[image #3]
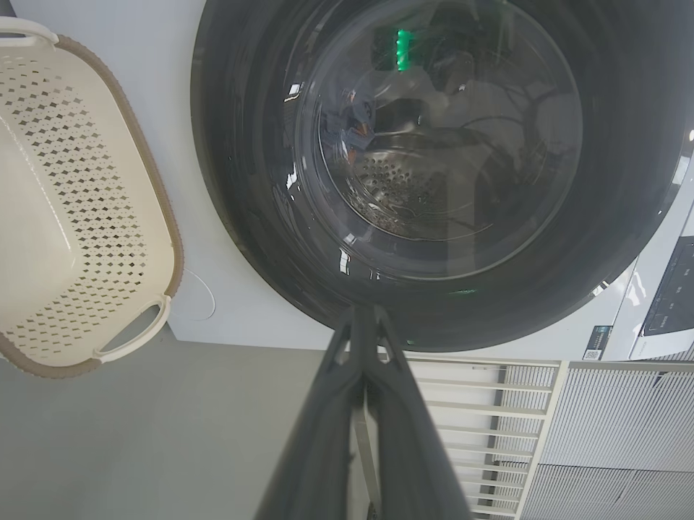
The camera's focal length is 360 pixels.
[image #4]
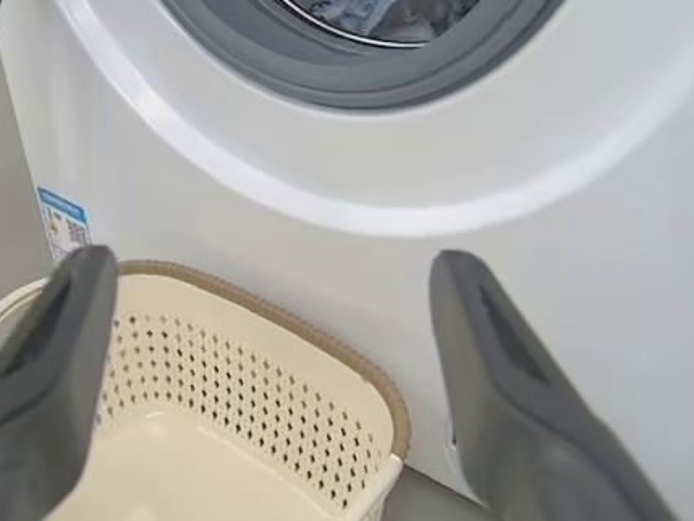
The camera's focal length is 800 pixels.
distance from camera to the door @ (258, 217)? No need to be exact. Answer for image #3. About 389 mm.
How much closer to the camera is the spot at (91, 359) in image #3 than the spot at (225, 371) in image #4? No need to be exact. 264 mm.
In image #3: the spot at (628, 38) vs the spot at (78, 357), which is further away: The spot at (78, 357).
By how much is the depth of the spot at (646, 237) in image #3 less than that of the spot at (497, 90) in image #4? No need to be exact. 107 mm.
